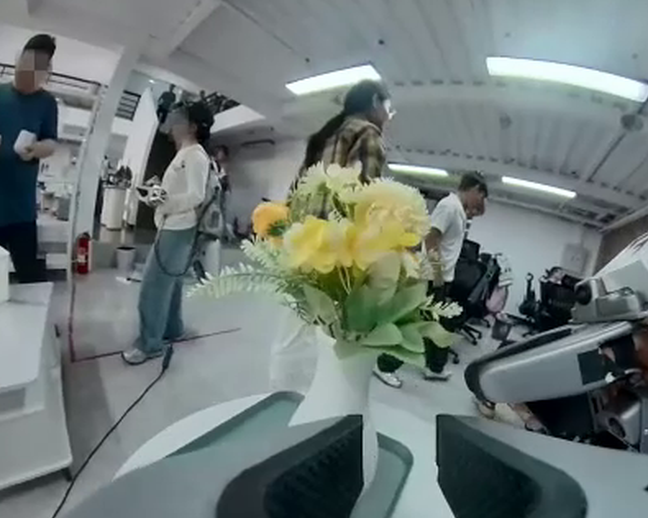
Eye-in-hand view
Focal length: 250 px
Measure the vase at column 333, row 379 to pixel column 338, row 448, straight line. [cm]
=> 12.8 cm
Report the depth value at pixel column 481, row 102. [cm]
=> 211.9 cm
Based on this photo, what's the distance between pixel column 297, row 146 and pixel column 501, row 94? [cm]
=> 390.8 cm
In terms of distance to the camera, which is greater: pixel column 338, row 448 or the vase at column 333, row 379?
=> the vase at column 333, row 379
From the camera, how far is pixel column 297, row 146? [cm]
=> 507.5 cm
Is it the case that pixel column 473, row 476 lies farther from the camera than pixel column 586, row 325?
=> no
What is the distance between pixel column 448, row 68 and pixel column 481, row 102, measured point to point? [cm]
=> 51.0 cm
